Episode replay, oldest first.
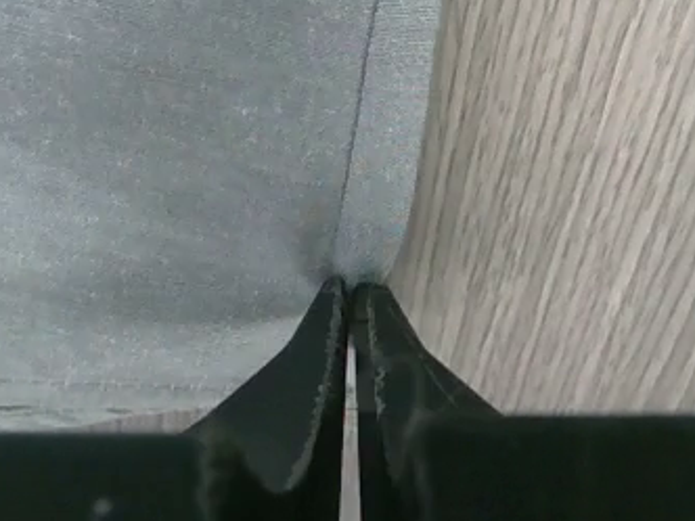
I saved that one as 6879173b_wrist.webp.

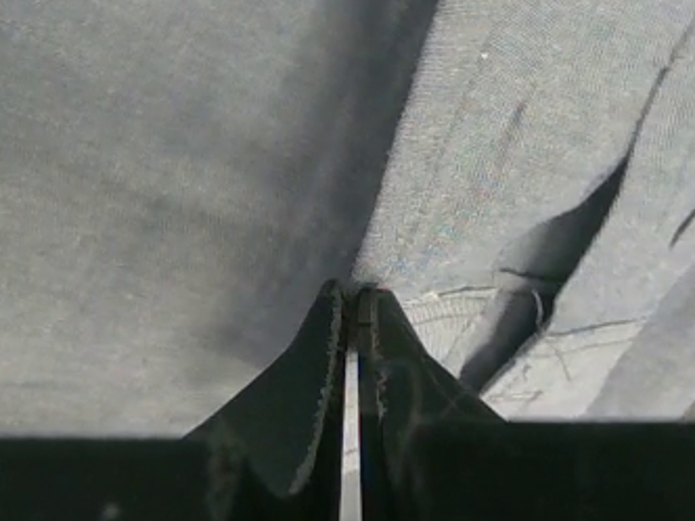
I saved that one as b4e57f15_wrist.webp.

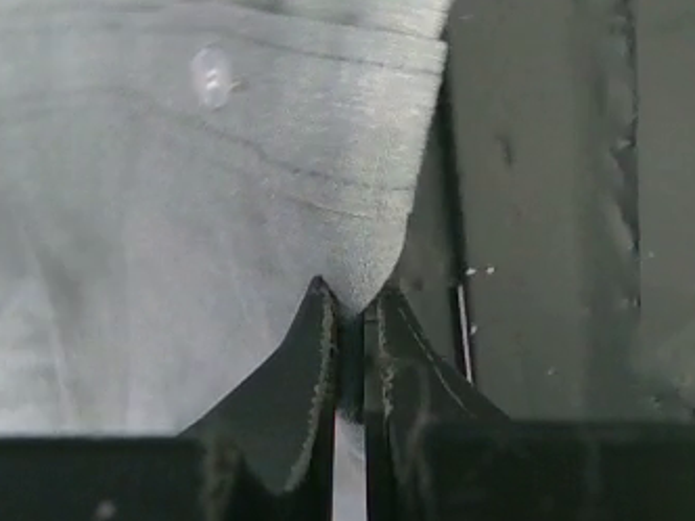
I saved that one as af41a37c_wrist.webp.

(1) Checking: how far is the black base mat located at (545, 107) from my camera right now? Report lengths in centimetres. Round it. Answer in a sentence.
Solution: The z-distance from the camera to the black base mat located at (545, 107) is 26 cm.
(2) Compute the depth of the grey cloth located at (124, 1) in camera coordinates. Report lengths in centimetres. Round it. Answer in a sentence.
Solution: Relative to the camera, the grey cloth located at (124, 1) sits at a depth of 24 cm.
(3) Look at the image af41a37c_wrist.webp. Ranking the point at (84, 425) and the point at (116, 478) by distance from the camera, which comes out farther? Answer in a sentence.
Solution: Depth comparison of the point at (84, 425) and the point at (116, 478): the farther is the point at (84, 425).
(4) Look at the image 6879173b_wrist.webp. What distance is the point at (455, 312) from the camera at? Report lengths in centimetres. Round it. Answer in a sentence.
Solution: The point at (455, 312) lies at roughly 15 cm from the camera.
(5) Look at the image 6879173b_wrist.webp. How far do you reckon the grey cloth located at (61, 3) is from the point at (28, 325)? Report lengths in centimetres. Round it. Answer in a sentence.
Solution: The real-world distance between the grey cloth located at (61, 3) and the point at (28, 325) is approximately 6 cm.
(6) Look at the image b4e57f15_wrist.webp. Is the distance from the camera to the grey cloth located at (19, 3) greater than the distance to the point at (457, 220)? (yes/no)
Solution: no
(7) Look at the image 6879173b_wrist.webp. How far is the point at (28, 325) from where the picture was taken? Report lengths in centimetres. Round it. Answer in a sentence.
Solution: Seen from the camera, the point at (28, 325) lies at a depth of 16 cm.
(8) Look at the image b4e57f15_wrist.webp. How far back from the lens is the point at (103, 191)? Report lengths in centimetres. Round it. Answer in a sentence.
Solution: Along the camera's viewing axis, the point at (103, 191) is 15 cm out.
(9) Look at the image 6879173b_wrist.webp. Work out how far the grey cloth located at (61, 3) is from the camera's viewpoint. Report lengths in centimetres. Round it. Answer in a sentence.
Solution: The distance from the camera to the grey cloth located at (61, 3) is 12 cm.
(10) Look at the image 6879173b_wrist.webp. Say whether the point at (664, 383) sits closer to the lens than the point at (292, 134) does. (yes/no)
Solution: no
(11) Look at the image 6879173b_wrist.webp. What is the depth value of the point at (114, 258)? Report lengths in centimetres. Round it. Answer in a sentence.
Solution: The camera is separated from the point at (114, 258) by 15 cm.
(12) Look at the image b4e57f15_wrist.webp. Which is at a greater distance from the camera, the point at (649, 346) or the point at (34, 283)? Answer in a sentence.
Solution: Of the pair the point at (649, 346) and the point at (34, 283), the one farther out is the point at (649, 346).
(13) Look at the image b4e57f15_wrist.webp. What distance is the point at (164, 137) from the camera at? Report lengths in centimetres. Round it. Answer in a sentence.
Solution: The distance between the lens and the point at (164, 137) is 15 cm.
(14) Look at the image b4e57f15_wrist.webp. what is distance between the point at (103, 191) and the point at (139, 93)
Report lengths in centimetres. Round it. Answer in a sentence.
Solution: The real-world distance between the point at (103, 191) and the point at (139, 93) is approximately 2 cm.
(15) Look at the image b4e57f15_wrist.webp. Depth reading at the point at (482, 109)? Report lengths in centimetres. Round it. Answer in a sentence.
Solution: Looking through the camera, the point at (482, 109) is about 15 cm away.
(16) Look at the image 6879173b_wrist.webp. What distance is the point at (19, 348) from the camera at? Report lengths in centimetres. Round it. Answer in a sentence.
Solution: The point at (19, 348) has a depth from the camera of 16 cm.
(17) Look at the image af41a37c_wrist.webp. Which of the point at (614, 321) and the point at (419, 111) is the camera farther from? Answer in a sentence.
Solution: Comparing the point at (419, 111) and the point at (614, 321), the more distant object is the point at (614, 321).
